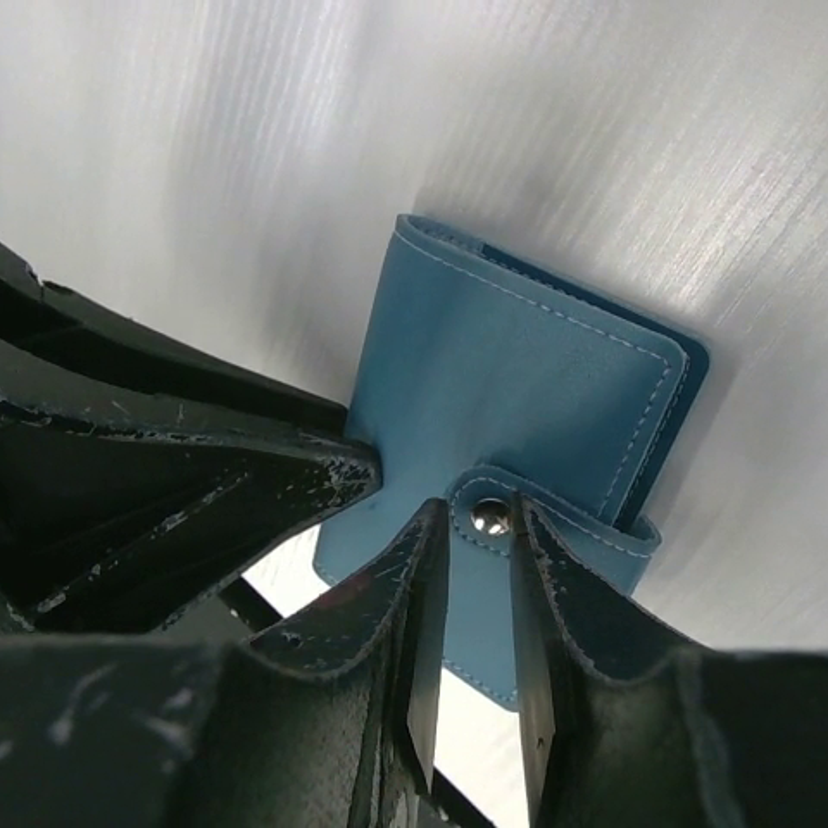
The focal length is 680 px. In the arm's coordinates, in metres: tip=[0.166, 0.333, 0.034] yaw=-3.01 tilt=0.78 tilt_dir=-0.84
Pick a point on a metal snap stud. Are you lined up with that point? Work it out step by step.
Metal snap stud: pixel (490, 516)
Where the gripper would land if lowered straight down: (496, 500)
Error right in the picture ≈ -0.001 m
Error up in the picture ≈ -0.004 m
Picture right, in the arm's axes = (cos(yaw), sin(yaw)) = (cos(-3.01), sin(-3.01)) = (-0.991, -0.131)
Picture up, in the arm's axes = (-sin(yaw), cos(yaw)) = (0.131, -0.991)
Move = error right × picture right + error up × picture up = -0.001 × (-0.991, -0.131) + (-0.004) × (0.131, -0.991) = (0.000, 0.004) m
Goal = tip + move = (0.166, 0.333) + (0.000, 0.004) = (0.166, 0.337) m
Length of the move = √(0.000² + 0.004²) = 0.004 m
Lined up (within 0.02 m)? 0.004 < 0.02, so yes
